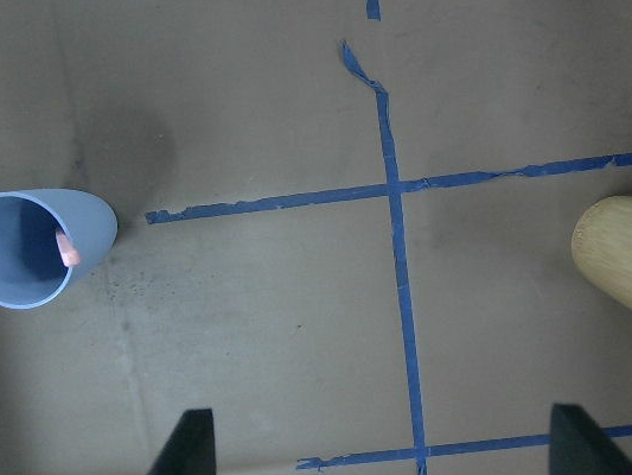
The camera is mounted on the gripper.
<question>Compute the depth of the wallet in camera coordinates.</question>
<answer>No wallet in view, so I can't say.</answer>
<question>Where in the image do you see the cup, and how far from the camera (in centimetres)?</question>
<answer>x=93, y=233, 40.3 cm</answer>
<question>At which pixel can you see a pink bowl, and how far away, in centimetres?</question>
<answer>I don't see a pink bowl.</answer>
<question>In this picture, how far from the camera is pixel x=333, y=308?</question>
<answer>47.5 cm</answer>
